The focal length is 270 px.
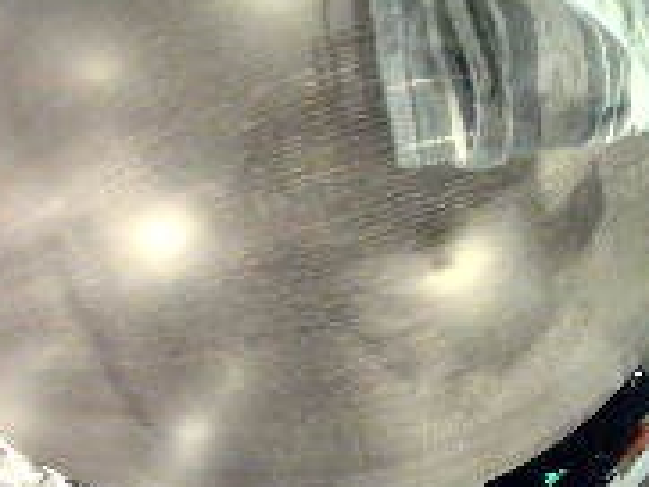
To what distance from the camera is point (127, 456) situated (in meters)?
0.14

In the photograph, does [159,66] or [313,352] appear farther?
[313,352]

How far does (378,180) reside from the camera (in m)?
0.08

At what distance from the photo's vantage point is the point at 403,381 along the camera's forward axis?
114 mm

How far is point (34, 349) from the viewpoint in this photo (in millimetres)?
96

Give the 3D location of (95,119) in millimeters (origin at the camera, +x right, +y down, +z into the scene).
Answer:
(-77, -45, 66)

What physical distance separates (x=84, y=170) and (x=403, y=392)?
0.541ft

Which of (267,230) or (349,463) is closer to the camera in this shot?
(267,230)

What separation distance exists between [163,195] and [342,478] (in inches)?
7.78

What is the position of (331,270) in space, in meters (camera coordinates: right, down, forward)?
(0.003, 0.009, 0.092)

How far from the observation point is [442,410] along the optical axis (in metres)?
0.13

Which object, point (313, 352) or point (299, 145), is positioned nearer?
point (299, 145)

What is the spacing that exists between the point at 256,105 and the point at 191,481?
250mm

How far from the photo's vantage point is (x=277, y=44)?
0.07m

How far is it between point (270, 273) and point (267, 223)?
0.059 feet

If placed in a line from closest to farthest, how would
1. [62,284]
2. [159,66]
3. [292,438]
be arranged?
[159,66]
[62,284]
[292,438]

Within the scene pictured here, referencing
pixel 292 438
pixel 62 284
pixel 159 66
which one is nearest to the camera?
pixel 159 66

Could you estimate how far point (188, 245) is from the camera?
8.4 cm

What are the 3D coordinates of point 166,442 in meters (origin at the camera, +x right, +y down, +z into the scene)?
(-0.091, 0.129, 0.125)

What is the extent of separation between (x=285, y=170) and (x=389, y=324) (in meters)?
0.07

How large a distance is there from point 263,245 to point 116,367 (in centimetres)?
10.6

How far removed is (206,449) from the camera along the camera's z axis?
5.01 inches

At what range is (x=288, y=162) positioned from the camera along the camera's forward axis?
0.08m
